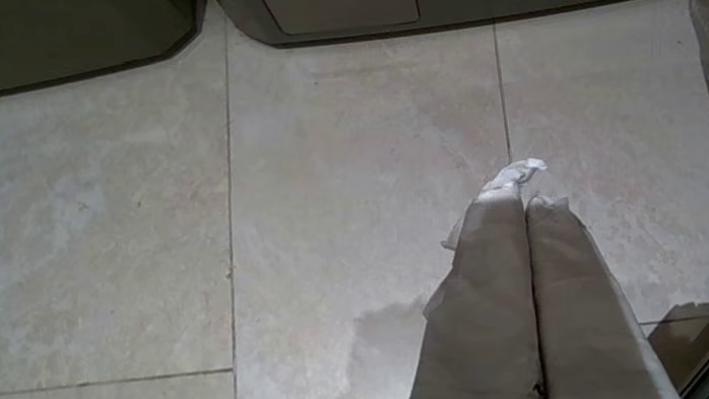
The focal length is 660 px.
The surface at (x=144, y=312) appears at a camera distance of 32.1 in.
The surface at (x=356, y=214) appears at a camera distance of 31.3 in.
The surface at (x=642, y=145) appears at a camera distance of 29.5 in.
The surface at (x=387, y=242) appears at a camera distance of 30.7 in.
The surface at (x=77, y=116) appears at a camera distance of 35.5 in.
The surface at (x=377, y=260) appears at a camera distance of 30.5 in.
